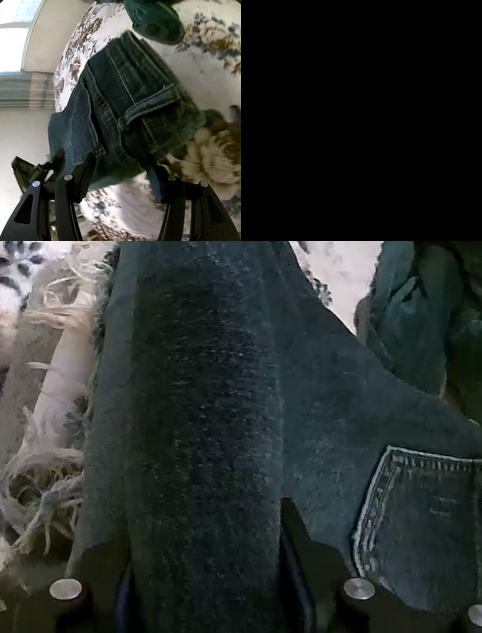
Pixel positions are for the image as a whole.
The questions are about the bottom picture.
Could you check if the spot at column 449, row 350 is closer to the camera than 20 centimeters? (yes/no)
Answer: No
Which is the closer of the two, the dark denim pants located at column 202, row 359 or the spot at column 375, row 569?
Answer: The dark denim pants located at column 202, row 359
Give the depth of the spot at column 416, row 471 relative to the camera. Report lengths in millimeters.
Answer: 192 millimeters
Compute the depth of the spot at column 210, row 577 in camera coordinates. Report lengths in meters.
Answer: 0.09 meters
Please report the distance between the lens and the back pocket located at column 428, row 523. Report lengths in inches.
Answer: 7 inches
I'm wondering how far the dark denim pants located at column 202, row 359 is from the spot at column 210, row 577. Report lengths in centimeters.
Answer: 5 centimeters
